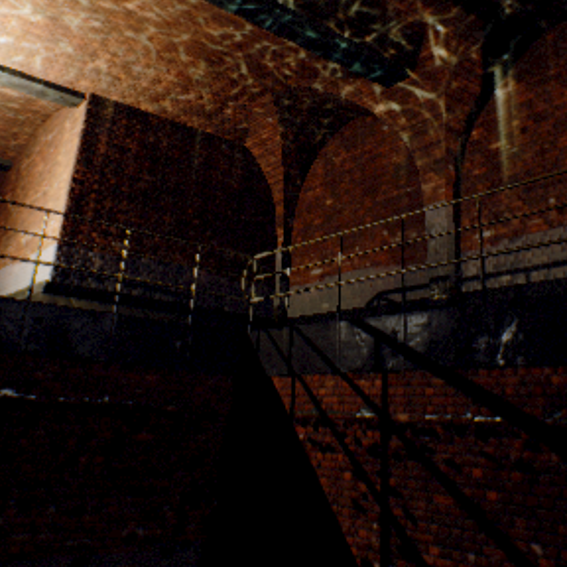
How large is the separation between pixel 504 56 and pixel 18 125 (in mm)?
11018

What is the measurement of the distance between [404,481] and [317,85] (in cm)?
709

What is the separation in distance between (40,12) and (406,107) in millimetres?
6512

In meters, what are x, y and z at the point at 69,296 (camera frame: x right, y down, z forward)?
(-3.71, 0.10, 11.49)

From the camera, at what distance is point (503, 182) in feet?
32.5

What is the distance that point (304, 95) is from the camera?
12288mm

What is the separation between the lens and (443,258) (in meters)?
10.5

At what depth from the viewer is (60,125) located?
13.3 metres

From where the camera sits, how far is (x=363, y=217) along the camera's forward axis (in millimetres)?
12518

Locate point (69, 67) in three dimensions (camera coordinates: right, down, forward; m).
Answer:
(-4.01, -4.09, 11.42)

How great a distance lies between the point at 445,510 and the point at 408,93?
6.61 metres

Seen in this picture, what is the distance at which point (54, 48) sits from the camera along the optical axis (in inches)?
429

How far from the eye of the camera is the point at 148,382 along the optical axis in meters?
9.92

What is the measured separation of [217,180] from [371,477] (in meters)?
7.46

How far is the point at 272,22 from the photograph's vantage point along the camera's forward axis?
9076mm

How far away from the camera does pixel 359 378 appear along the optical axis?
8.73 m

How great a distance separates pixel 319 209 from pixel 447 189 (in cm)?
368

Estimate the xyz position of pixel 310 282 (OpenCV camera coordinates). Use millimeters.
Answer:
(589, -138, 13585)
